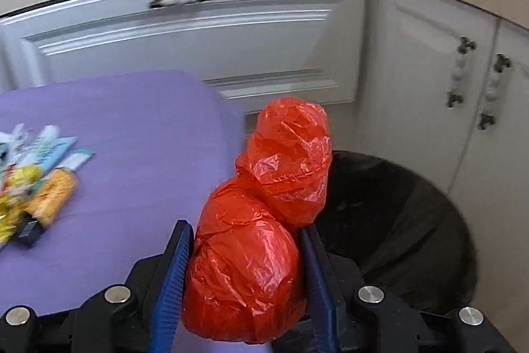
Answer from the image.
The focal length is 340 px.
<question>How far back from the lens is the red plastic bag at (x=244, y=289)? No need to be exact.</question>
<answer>91 mm</answer>
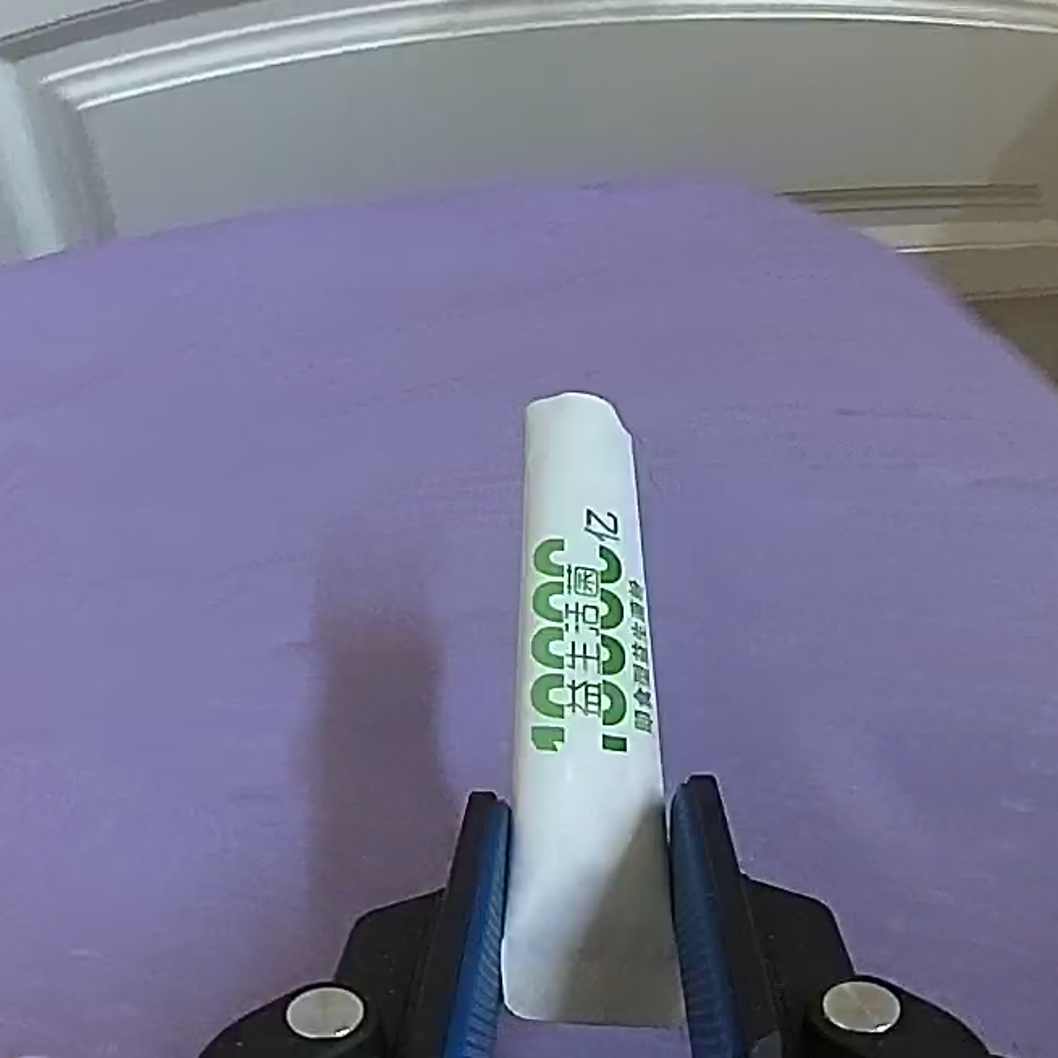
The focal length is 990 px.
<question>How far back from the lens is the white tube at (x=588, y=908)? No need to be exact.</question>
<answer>111 mm</answer>
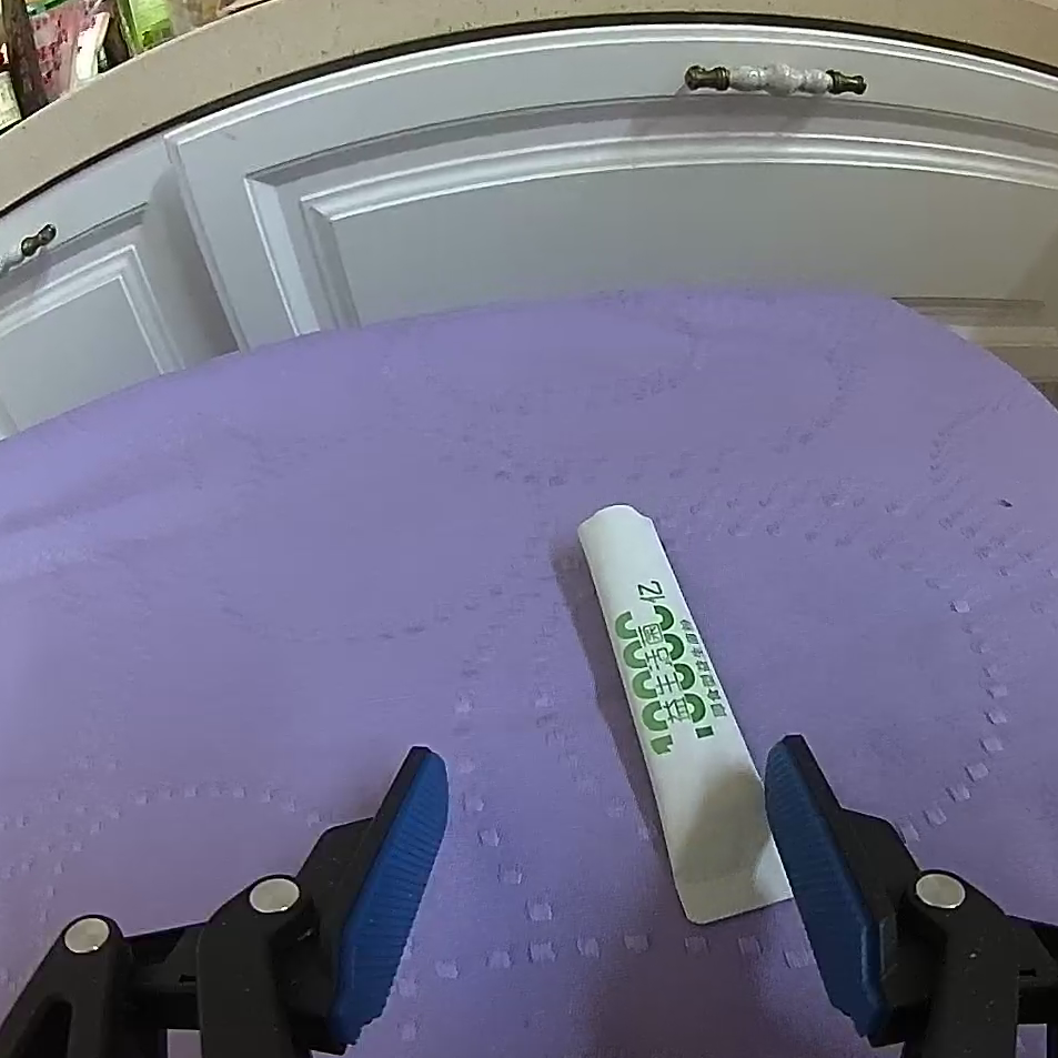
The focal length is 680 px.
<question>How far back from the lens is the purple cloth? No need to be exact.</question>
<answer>165 mm</answer>
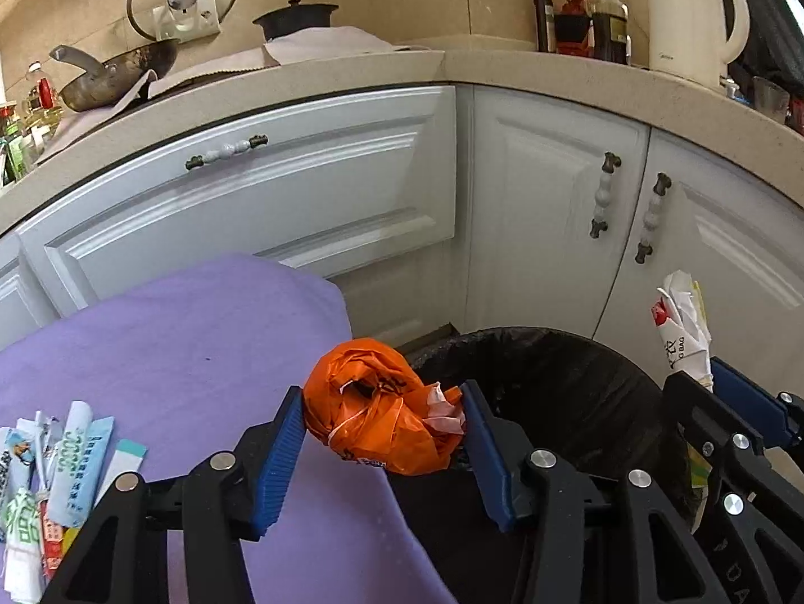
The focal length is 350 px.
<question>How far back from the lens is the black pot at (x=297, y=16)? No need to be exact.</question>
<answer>541 mm</answer>
